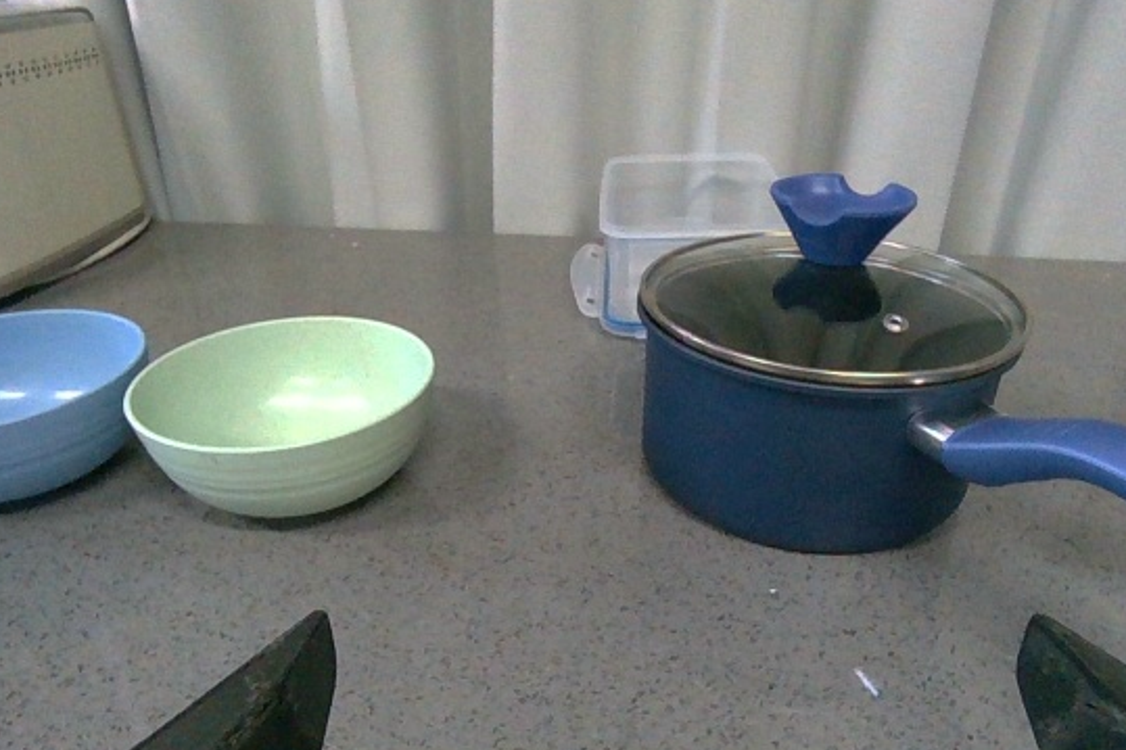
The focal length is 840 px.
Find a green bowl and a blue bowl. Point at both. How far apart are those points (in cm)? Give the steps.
Green bowl: pixel (278, 418), depth ≈ 43.2 cm
Blue bowl: pixel (21, 387), depth ≈ 44.1 cm
Difference in the image plane ≈ 14.3 cm
Depth difference = 44.1 - 43.2 = 0.9 cm
Total distance = √(difference in the image plane² + depth difference²) = √(14.3² + 0.9²) = 14.3 cm
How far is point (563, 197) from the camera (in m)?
0.735
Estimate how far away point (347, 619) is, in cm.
32.4
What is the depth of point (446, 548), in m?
0.361
